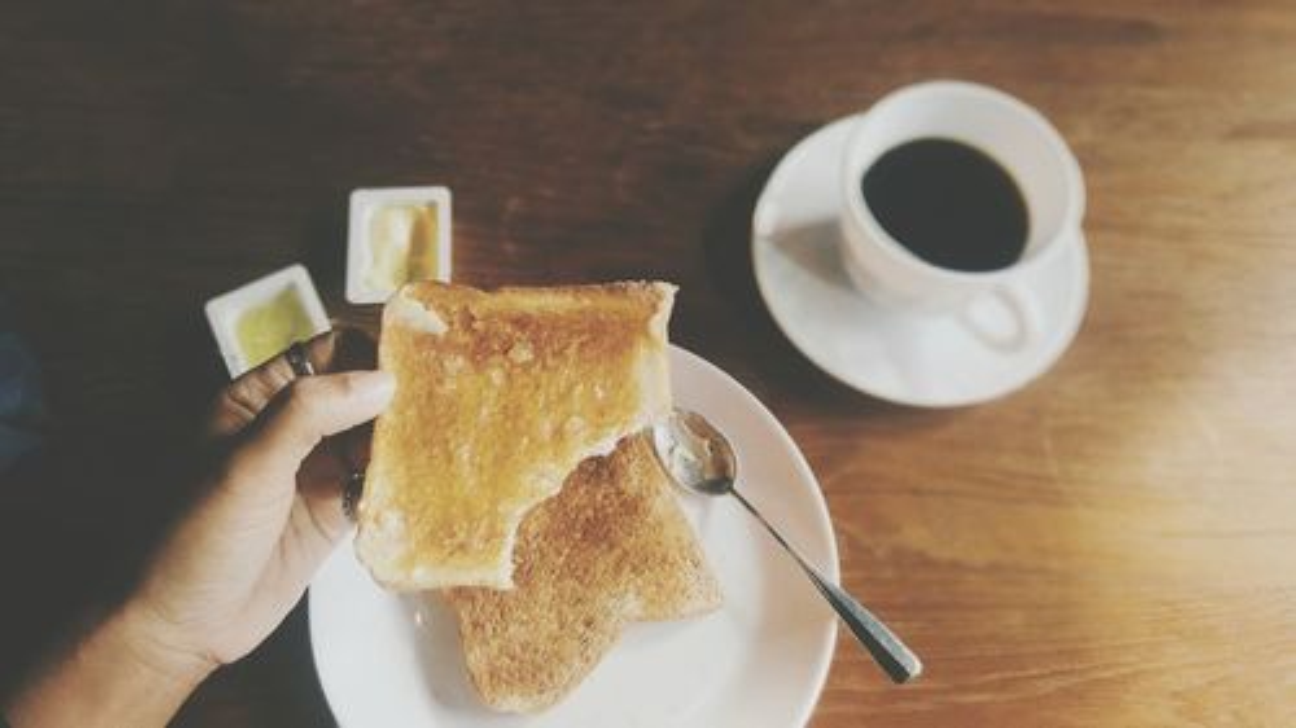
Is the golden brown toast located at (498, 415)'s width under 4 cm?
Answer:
no
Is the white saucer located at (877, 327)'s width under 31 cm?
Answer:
yes
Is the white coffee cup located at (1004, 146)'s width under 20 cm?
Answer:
yes
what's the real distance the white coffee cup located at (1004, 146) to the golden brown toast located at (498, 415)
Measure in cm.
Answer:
~23.0 cm
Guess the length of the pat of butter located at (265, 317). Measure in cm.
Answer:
~4.5 cm
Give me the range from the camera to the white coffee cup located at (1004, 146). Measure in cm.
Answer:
~72.2 cm
